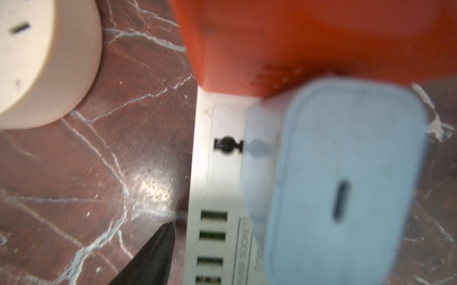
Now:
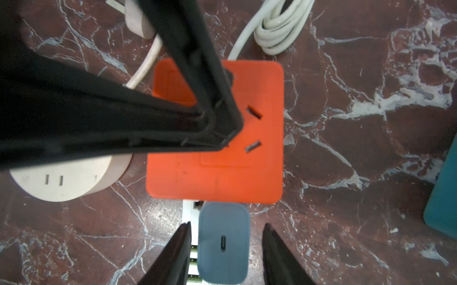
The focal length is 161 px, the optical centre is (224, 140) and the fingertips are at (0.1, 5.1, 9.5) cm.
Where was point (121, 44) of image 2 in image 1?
out of view
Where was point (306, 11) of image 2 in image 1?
out of view
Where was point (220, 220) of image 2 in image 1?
[343, 139]
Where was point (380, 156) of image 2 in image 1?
out of view
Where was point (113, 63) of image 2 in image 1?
out of view
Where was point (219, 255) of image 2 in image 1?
[325, 231]
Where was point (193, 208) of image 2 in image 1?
[212, 149]
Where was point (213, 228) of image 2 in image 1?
[318, 163]
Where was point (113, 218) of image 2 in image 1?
[69, 171]
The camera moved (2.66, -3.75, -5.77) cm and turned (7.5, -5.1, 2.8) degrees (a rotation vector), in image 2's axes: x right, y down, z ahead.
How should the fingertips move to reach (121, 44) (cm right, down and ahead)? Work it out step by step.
Match in image 1: out of view, so can't triangulate
Estimated depth ≈ 16.8 cm
Right of the camera ≈ -10.8 cm
Down from the camera ≈ -9.4 cm
From the fingertips = (right, down, depth) - fingertips = (-10.8, -9.4, 16.8) - (0.1, 5.1, 9.5) = (-10.9, -14.5, 7.3) cm
Between the fingers? no
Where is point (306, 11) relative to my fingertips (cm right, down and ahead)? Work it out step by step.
Match in image 1: out of view, so can't triangulate
Estimated depth ≈ 14.1 cm
Right of the camera ≈ 7.2 cm
Down from the camera ≈ -10.6 cm
From the fingertips = (right, down, depth) - fingertips = (7.2, -10.6, 14.1) - (0.1, 5.1, 9.5) = (7.1, -15.7, 4.6) cm
Between the fingers? no
